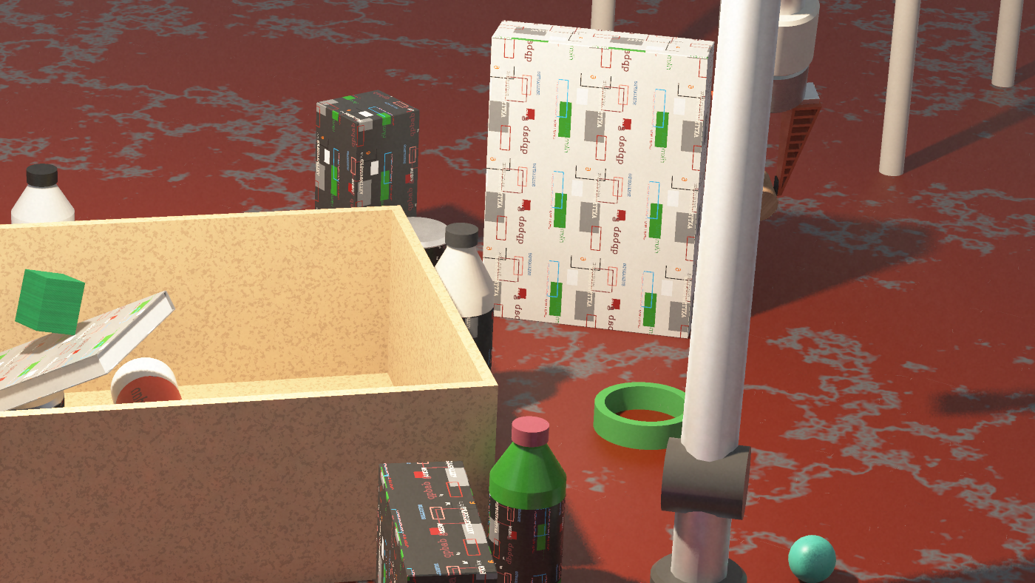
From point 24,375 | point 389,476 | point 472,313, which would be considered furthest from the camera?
point 472,313

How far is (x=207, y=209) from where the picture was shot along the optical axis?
309.7cm

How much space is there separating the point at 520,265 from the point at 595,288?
7.7 cm

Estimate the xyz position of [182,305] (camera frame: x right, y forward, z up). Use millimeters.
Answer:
(-310, 2646, -13)

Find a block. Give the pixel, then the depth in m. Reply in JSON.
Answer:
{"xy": [49, 302], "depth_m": 2.464}

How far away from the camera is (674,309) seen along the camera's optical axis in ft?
9.265

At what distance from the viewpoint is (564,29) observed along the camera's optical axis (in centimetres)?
277.9

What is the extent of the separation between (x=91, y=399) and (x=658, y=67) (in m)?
0.621

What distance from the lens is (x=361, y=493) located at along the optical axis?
2322 mm

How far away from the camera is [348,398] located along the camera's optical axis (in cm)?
228.6

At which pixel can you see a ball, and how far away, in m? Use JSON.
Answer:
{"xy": [812, 558], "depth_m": 2.360}

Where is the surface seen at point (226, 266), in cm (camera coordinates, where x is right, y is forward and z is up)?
(-26.9, 264.1, 2.3)

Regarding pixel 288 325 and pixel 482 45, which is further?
pixel 482 45

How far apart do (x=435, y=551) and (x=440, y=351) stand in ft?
1.808

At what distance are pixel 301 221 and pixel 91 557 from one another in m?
0.471

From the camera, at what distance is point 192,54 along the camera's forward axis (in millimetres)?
3577

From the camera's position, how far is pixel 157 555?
90.58 inches

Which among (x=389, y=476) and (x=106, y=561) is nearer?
(x=389, y=476)

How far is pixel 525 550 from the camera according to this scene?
90.68 inches
